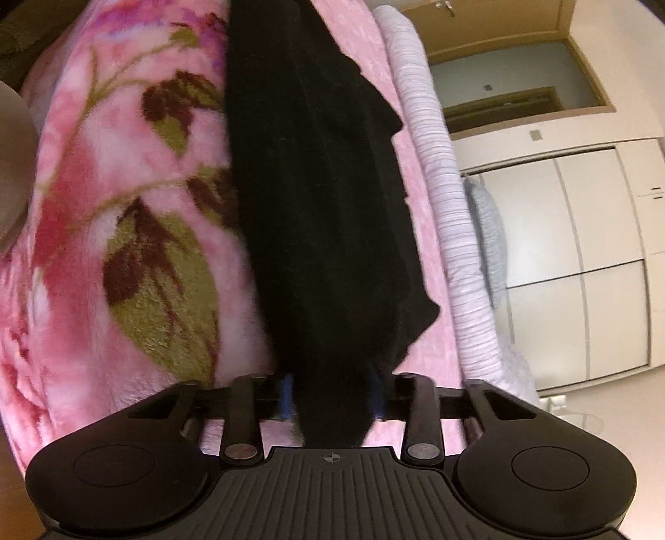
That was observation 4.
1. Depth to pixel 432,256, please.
0.65 metres
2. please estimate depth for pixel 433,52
1.85 metres
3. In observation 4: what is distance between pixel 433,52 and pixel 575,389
2.83 metres
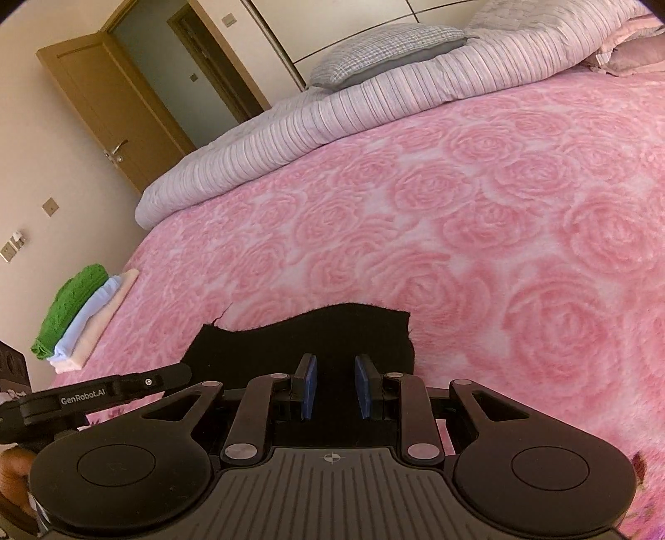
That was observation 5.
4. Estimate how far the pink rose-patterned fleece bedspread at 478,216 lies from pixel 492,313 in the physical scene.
0.13 metres
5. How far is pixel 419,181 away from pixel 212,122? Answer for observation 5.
3.45 metres
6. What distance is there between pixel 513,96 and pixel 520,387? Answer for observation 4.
3.44 metres
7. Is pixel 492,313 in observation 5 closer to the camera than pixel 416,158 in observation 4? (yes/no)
yes
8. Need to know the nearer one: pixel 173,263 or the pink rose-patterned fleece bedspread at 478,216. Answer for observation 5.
the pink rose-patterned fleece bedspread at 478,216
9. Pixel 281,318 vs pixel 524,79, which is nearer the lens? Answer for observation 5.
pixel 281,318
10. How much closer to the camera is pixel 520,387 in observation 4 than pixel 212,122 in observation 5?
2.26 metres
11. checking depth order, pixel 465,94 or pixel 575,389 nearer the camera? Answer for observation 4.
pixel 575,389
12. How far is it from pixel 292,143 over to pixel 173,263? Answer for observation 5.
0.40 metres
